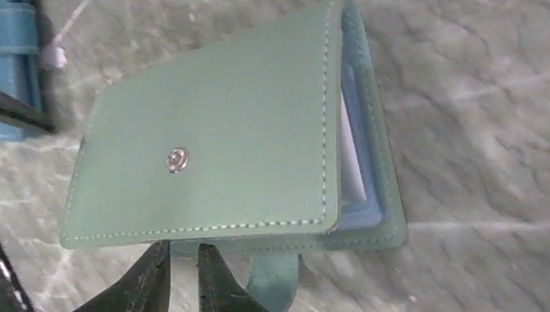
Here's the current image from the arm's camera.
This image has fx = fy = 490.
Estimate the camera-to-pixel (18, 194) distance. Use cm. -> It's roughly 27.1 cm from the lens.
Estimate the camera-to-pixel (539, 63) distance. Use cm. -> It's roughly 14.5 cm from the lens.
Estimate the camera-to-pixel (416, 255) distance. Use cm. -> It's roughly 16.9 cm from the lens.
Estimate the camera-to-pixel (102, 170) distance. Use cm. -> It's roughly 17.3 cm from the lens.
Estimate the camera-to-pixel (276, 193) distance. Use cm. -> It's roughly 13.0 cm from the lens.
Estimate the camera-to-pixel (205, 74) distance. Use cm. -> It's roughly 16.4 cm from the lens.
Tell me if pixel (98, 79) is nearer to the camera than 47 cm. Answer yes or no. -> Yes
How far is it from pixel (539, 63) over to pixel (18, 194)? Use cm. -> That's roughly 25.8 cm.
